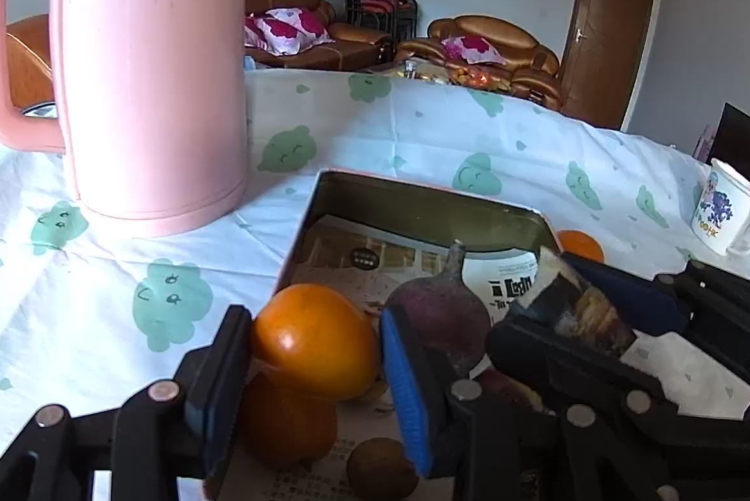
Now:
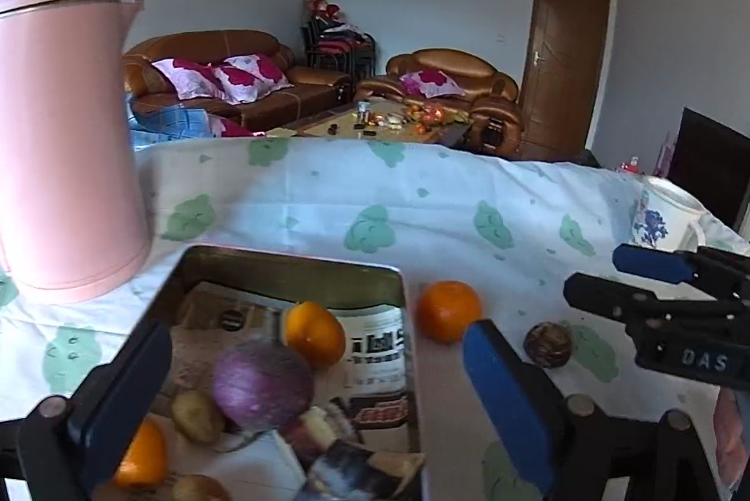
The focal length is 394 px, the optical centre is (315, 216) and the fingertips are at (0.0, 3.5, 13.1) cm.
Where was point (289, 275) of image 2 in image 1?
[421, 211]
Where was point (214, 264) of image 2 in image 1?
[345, 194]
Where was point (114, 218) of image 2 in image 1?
[223, 137]
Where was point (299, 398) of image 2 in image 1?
[482, 345]
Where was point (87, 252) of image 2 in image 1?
[187, 175]
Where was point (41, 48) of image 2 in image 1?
out of view
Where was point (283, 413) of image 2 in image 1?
[471, 362]
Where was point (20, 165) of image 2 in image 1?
[119, 64]
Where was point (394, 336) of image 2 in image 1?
[531, 281]
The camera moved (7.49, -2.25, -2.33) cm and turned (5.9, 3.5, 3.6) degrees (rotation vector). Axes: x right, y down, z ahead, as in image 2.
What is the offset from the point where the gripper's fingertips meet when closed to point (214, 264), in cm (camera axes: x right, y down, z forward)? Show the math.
In image 1: (345, 194)
Lens distortion: small
With the camera's turn undone = (345, 194) rotated by (-5.9, -3.5, -3.6) degrees = (321, 234)
Shift in x = 321 - 214 = 107 px
Pixels from centre = 321 - 315 = 6 px
Depth = (focal length · move right - pixels from centre · move ahead) / shift = (394 · 7.49 - 6 · (-2.33)) / 107 = (2951.06 - (-13.98)) / 107 = 2965.04 / 107 = 27.7 cm
Right of the camera ≈ -7.3 cm
Down from the camera ≈ 3.4 cm
Offset = (right, down, depth) - fingertips = (-7.3, 3.4, 27.7) - (0.0, 3.5, 13.1) = (-7.3, -0.1, 14.6) cm
Is that point where the fingertips would close? no
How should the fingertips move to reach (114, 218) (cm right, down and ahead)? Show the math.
In image 1: (223, 137)
Lens distortion: too large to triangulate
Estimated depth ≈ 27.3 cm
Right of the camera ≈ -15.3 cm
Down from the camera ≈ 0.2 cm
Offset = (right, down, depth) - fingertips = (-15.3, 0.2, 27.3) - (0.0, 3.5, 13.1) = (-15.3, -3.3, 14.2) cm
Is that point where the fingertips would close? no
